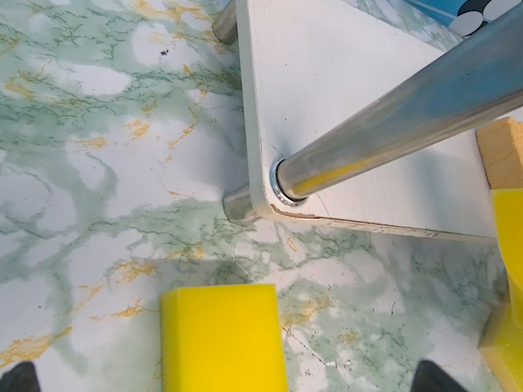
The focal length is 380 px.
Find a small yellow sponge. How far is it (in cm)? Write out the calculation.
Position in the image: (224, 369)
Endpoints: (162, 385), (286, 378)
Apparent size = √((286 - 162)² + (385 - 378)²) = 124 px
True size ≈ 7.5 cm
Distance from the camera = focal length · true size / apparent size = 380 · 7.5 / 124 = 23.0 cm
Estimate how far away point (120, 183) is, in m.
0.25
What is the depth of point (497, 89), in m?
0.14
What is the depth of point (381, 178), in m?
0.29
